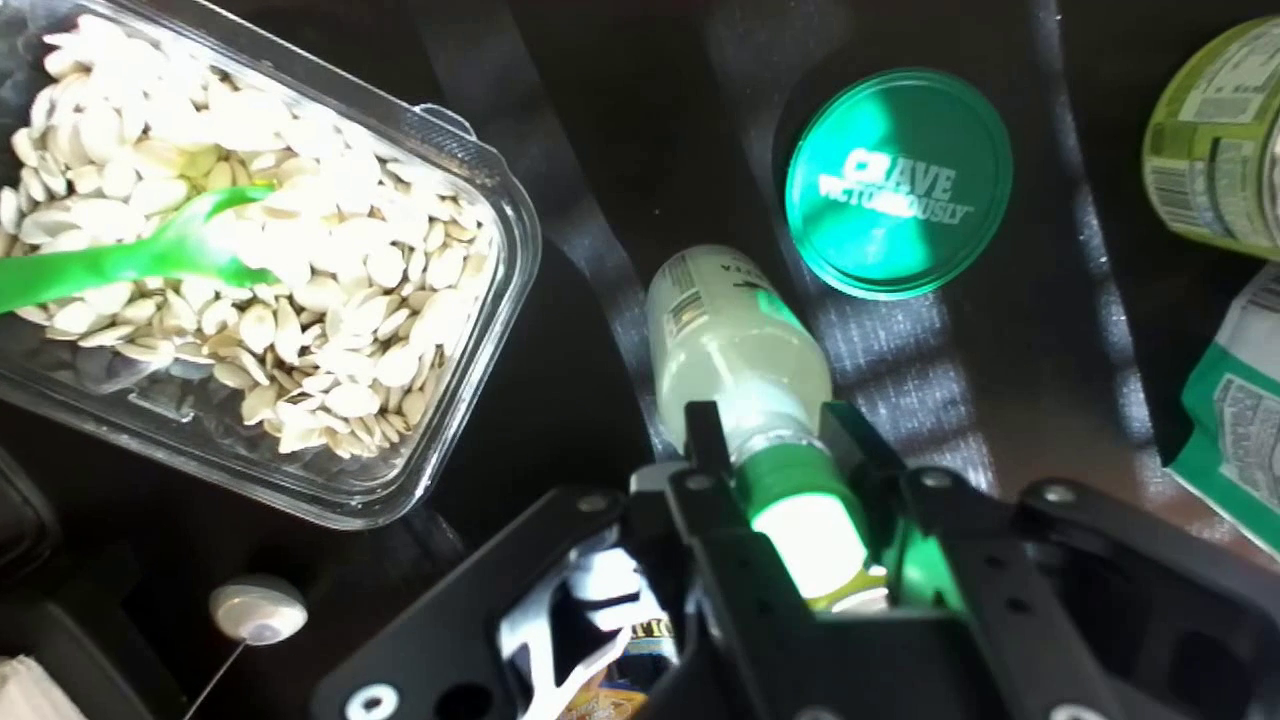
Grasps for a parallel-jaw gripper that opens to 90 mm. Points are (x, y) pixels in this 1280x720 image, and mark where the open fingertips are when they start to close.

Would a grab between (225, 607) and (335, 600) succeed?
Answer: Yes

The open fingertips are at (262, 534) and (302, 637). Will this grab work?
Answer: Yes

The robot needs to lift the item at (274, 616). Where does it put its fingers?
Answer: [[211, 556], [331, 618]]

